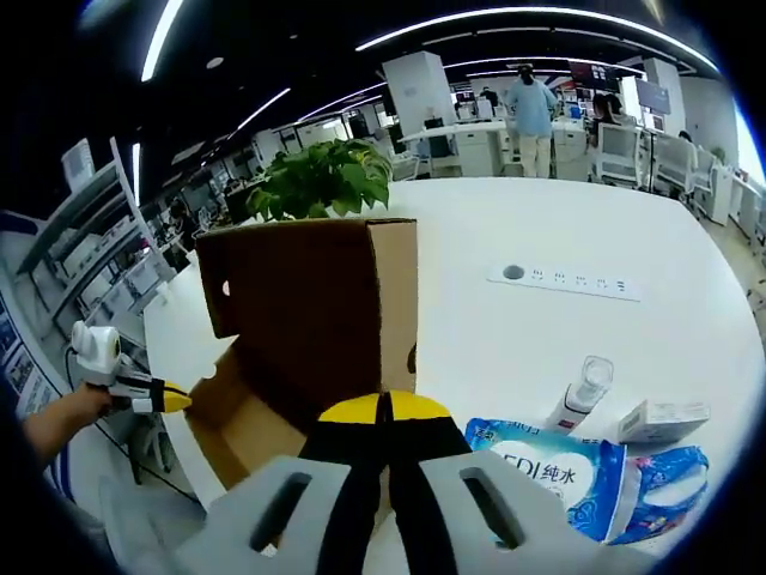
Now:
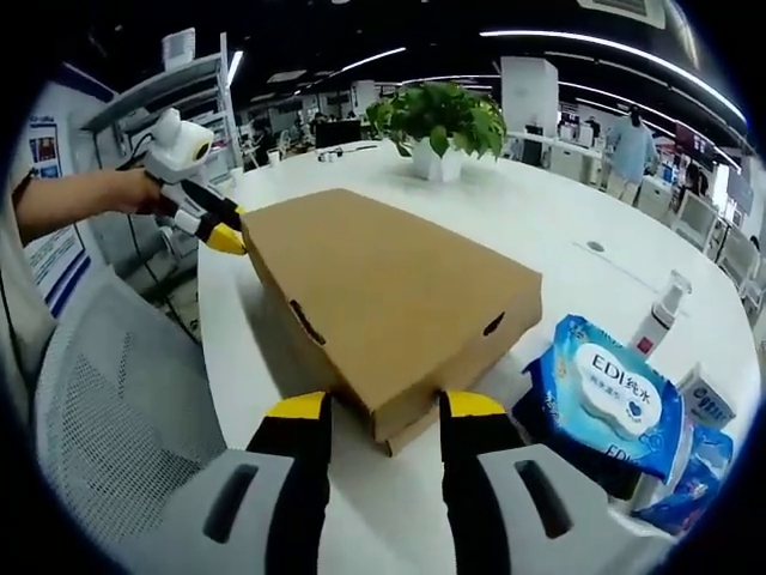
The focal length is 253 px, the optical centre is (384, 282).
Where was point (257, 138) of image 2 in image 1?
[179, 225]
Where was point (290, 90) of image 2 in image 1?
[196, 164]
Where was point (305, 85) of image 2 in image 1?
[208, 155]
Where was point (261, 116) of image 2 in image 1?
[176, 200]
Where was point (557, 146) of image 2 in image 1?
[459, 132]
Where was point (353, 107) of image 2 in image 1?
[259, 161]
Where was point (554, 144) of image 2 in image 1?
[456, 131]
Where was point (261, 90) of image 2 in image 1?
[169, 173]
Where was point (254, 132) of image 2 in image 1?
[173, 220]
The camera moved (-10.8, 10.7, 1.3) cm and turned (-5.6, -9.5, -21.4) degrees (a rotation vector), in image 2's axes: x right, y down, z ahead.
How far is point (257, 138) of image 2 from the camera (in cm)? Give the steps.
Same point in image 1: (179, 225)
Lens distortion: too large to triangulate
Depth: about 452.9 cm
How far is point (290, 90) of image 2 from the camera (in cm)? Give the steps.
Same point in image 1: (196, 164)
Lens distortion: too large to triangulate
Depth: about 470.0 cm
